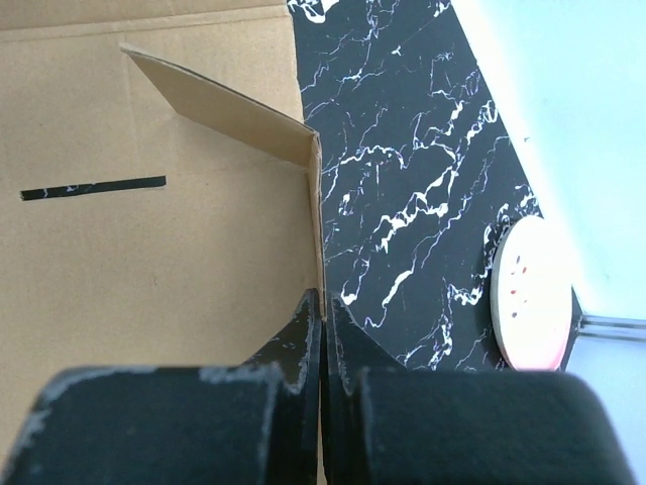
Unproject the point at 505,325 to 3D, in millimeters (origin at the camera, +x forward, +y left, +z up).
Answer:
(449, -203, -90)

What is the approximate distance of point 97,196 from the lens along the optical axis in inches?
6.23

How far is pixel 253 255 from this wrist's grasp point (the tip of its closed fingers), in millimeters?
37

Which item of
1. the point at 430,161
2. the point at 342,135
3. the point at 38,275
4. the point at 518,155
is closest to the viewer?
the point at 38,275

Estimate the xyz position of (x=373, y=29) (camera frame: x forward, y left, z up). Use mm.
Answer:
(355, -42, 196)

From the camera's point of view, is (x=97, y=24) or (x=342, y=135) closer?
(x=97, y=24)

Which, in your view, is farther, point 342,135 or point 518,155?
point 518,155

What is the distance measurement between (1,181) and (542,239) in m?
0.55

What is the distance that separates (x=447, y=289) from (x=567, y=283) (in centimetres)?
26.6

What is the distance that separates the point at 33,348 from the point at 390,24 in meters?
0.37

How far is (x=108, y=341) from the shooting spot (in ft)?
0.52

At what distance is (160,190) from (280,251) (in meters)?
0.06

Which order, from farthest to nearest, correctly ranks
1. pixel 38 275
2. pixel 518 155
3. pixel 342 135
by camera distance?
pixel 518 155 > pixel 342 135 > pixel 38 275

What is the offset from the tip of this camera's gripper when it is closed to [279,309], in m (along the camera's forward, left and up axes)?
(0.019, 0.019, -0.007)

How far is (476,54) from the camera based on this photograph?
18.31 inches

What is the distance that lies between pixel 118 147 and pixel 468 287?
367mm

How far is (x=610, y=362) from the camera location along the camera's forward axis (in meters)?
0.61

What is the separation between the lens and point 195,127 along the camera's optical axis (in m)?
0.16

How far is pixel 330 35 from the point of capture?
322mm

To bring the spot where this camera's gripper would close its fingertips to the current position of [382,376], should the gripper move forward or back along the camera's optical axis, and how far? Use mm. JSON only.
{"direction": "back", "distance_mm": 116}

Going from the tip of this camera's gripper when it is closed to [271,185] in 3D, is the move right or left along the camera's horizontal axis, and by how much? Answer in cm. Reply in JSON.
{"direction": "left", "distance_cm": 2.2}

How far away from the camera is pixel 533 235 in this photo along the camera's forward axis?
504 mm

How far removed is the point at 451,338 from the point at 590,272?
365 millimetres

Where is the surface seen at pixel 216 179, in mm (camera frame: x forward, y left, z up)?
(165, 46, 28)

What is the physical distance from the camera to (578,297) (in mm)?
655

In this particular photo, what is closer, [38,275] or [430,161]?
[38,275]

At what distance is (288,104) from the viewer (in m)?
0.16
